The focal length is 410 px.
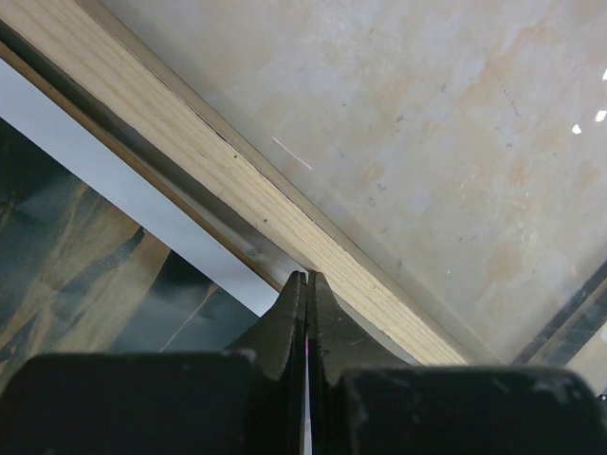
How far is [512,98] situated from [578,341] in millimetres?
165

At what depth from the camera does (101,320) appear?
0.144 metres

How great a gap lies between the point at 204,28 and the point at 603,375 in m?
0.331

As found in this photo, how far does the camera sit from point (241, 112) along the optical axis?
0.458 ft

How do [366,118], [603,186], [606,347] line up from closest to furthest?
[366,118] < [603,186] < [606,347]

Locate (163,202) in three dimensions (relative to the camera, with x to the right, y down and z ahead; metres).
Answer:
(-0.046, -0.008, 0.135)

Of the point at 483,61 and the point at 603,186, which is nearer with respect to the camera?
the point at 483,61

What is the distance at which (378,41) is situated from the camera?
5.83 inches

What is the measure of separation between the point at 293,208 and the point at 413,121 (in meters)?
0.061

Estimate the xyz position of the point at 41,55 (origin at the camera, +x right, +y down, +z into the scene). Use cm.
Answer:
(-7.2, -4.8, 11.3)

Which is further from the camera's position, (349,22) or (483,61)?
(483,61)

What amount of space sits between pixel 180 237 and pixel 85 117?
47 millimetres

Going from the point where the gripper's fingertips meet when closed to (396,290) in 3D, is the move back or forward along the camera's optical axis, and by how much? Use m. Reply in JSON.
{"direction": "forward", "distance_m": 0.038}

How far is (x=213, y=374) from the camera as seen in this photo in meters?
0.032

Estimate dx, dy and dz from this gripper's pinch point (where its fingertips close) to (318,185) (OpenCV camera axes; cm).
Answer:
(0.4, -3.6, 1.1)

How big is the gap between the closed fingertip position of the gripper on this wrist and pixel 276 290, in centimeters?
1.8

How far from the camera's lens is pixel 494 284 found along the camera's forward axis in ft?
0.702

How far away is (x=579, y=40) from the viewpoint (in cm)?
17.8

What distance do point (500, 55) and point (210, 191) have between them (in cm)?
13.1

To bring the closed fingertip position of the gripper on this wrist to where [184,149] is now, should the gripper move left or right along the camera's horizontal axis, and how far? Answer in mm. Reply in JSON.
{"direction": "left", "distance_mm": 40}

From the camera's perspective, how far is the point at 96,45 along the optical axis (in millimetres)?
115

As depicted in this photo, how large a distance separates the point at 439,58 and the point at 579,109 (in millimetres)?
86

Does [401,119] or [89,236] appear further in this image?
[401,119]

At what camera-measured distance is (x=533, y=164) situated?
194 mm

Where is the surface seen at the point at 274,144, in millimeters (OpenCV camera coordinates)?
(-10, -30, 148)

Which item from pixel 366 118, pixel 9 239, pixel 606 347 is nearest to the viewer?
pixel 9 239

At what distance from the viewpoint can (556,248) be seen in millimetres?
222
